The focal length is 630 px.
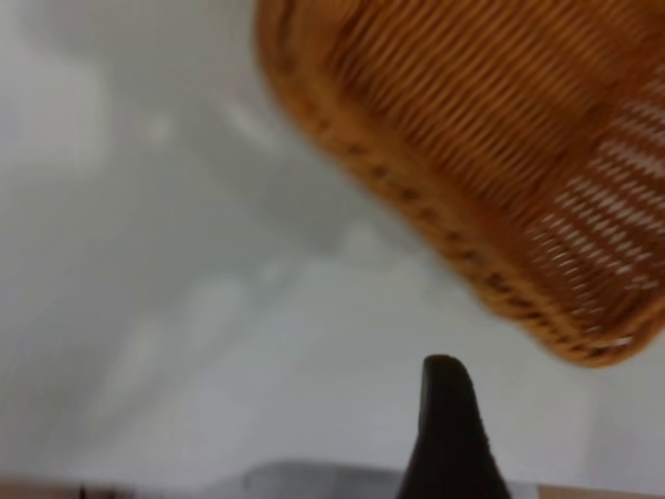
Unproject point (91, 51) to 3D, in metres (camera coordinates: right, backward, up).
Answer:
(-0.104, -0.270, 0.087)

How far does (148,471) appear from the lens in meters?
0.320

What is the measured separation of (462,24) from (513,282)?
130mm

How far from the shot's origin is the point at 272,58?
0.703ft

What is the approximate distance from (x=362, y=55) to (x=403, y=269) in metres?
0.109

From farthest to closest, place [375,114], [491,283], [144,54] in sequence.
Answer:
[375,114] > [144,54] > [491,283]

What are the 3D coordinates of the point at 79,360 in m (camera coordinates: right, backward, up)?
(-0.121, -0.298, -0.048)

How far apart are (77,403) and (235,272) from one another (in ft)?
0.315

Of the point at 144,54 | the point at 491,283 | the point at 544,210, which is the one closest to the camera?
the point at 491,283

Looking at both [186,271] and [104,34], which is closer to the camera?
[104,34]

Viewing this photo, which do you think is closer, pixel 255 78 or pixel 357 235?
pixel 255 78

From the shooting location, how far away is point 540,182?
32.8cm

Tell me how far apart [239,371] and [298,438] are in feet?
0.168

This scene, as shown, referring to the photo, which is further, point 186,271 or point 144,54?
point 186,271

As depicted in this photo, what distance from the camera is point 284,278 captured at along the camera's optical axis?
0.314 metres

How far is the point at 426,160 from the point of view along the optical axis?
0.311 m

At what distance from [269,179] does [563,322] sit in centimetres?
14.5

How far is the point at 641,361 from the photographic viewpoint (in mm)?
390

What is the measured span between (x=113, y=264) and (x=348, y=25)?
0.152m

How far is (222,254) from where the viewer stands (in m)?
0.304

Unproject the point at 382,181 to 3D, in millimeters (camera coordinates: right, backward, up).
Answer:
(16, -236, 28)

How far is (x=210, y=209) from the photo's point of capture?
0.298 meters

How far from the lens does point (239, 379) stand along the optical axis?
0.321 metres
